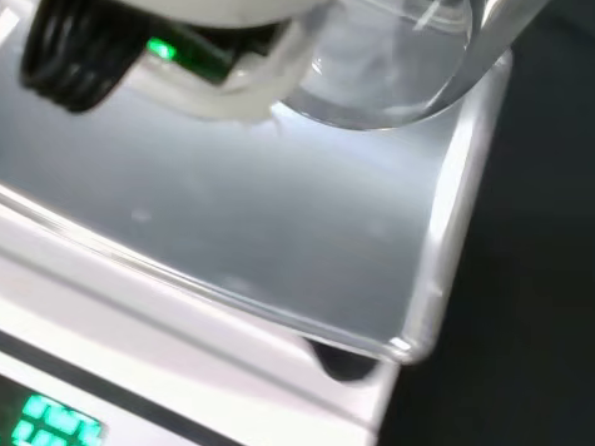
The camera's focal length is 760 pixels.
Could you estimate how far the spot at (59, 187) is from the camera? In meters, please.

Maybe 0.258 metres.

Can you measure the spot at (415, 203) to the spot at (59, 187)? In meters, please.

Roughly 0.127 metres in a straight line.

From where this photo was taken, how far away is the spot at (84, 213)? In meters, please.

Roughly 0.256 metres from the viewpoint.

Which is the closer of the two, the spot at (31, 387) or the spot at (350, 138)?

That would be the spot at (31, 387).

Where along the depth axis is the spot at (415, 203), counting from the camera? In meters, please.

0.286 metres.

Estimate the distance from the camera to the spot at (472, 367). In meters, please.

Close to 0.281 metres.

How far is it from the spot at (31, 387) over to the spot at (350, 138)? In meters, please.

They're about 0.143 metres apart.

